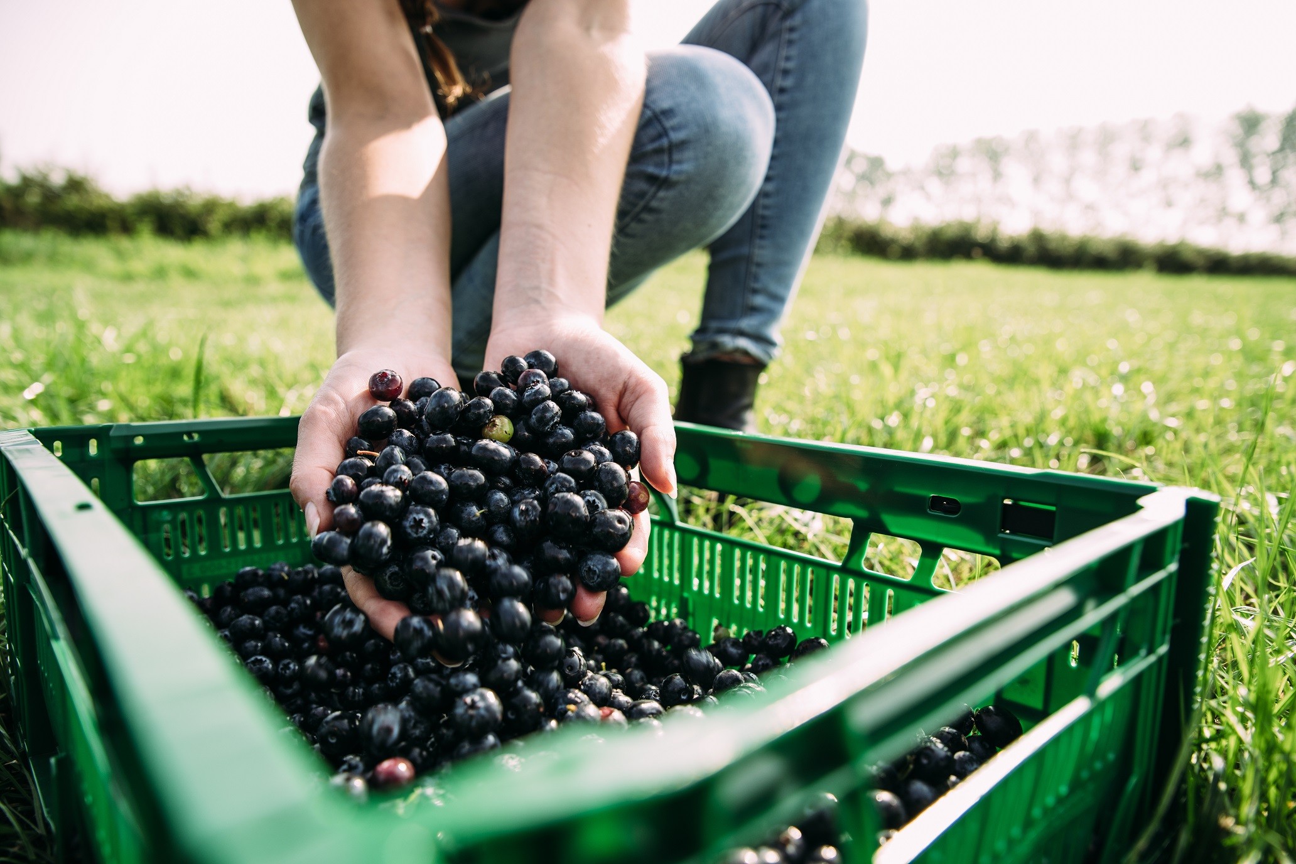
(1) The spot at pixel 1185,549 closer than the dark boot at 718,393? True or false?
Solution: True
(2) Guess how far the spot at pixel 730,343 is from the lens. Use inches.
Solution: It's about 39.7 in away.
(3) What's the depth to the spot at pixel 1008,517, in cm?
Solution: Maybe 58.0 cm.
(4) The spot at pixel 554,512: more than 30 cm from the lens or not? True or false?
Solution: True
